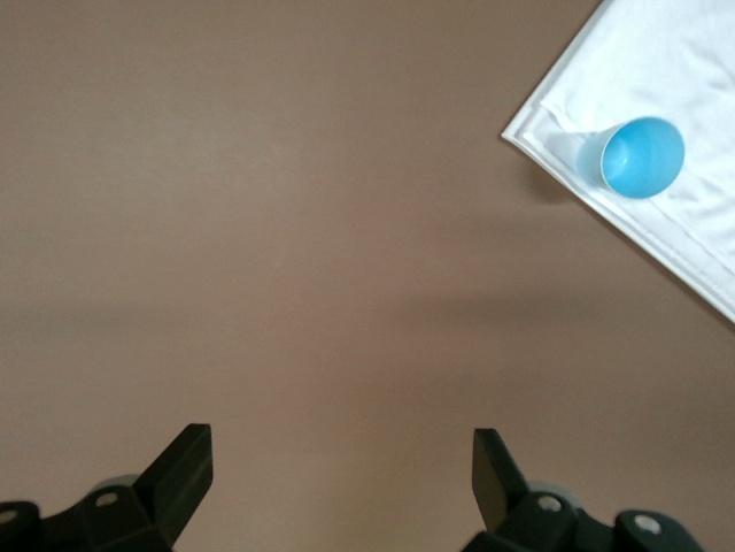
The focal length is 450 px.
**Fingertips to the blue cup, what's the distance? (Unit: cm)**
about 44.0 cm

